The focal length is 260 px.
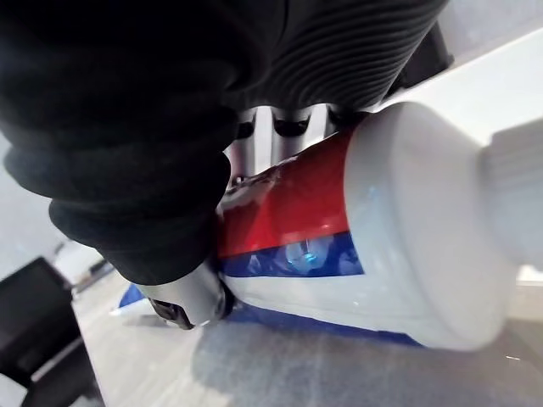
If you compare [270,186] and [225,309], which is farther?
[225,309]

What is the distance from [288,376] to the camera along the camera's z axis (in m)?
0.081

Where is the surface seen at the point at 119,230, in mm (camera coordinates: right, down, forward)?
(-35, 4, 61)

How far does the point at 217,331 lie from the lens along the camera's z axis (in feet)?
0.402

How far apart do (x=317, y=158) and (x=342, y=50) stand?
0.023 metres

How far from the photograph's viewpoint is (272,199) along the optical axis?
0.071m

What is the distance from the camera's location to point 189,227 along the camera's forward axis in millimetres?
68

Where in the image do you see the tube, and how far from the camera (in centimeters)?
[339, 246], 5.7 centimeters

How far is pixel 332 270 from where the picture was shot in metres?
0.059

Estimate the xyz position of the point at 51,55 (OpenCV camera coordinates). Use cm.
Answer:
(-3.0, -2.2, 3.5)

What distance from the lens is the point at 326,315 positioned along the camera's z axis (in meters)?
0.066

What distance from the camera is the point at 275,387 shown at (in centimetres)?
8.0

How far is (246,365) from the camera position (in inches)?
3.69

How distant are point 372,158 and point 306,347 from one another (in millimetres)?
65

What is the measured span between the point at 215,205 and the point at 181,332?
10.4 centimetres

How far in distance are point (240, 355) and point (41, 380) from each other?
1.588 meters

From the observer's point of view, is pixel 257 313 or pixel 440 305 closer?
pixel 440 305

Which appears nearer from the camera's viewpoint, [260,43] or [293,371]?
[260,43]
